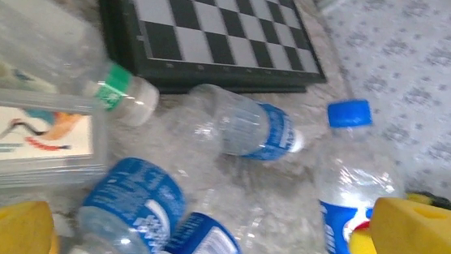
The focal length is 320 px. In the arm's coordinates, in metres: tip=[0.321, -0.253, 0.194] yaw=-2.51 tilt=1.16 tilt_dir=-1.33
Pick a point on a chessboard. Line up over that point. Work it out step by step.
Chessboard: pixel (201, 16)
Going straight down, the gripper lands at: (67, 252)
Gap right in the picture ~ 0.098 m
Gap up in the picture ~ 0.252 m
Picture right, in the arm's axes = (cos(yaw), sin(yaw)) = (cos(-2.51), sin(-2.51)) = (-0.807, -0.590)
Picture up, in the arm's axes = (-sin(yaw), cos(yaw)) = (0.590, -0.807)
Move = gap right * picture right + gap up * picture up = 0.098 * (-0.807, -0.590) + 0.252 * (0.590, -0.807) = (0.070, -0.261) m
New position = tip + move = (0.321, -0.253) + (0.070, -0.261) = (0.391, -0.514) m
Distance to move = sqrt(0.070**2 + (-0.261)**2) = 0.270 m
Lined up before the move (within 0.02 m)? 0.270 >= 0.02, so no
